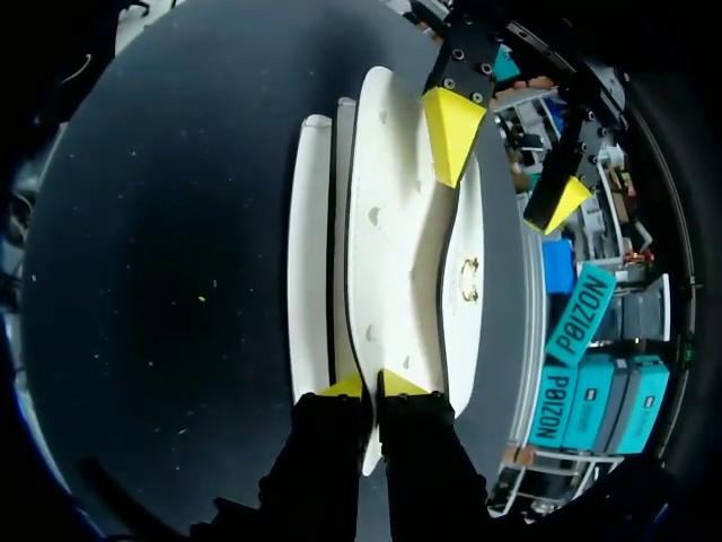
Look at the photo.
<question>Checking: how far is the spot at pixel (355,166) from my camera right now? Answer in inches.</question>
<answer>I'd estimate 4 in.</answer>
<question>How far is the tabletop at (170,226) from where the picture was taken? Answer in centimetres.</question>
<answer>The camera is 9 cm from the tabletop at (170,226).</answer>
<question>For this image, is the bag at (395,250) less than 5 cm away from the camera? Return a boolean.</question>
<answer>False</answer>
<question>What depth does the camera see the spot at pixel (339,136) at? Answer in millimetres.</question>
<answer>153 mm from the camera.</answer>
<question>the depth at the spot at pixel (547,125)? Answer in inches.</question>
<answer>Looks like 80 in.</answer>
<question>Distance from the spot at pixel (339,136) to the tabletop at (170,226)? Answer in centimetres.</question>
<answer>Best guess: 13 cm.</answer>
